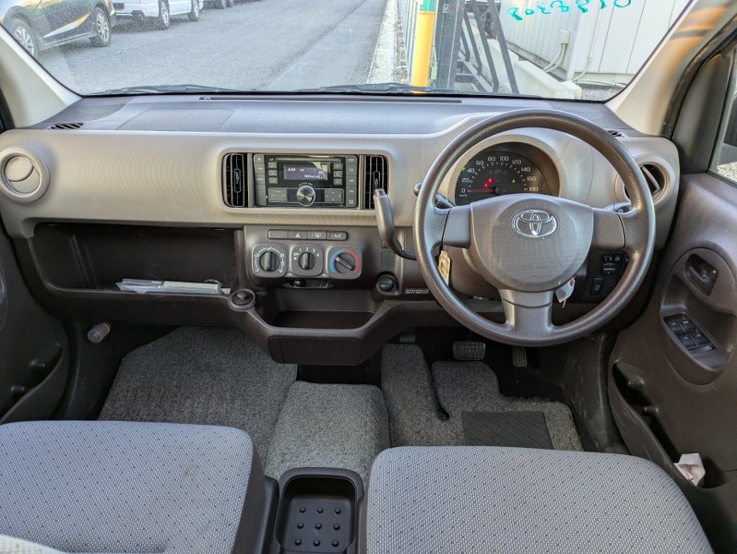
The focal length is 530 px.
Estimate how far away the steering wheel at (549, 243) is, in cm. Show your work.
Edges: (414, 227), (656, 227)
True size ≈ 38.7 cm
Size in pixels = 656 − 414 = 242 px
Depth = focal length × true size / size in pixels = 530 × 38.7 / 242 = 84.8 cm
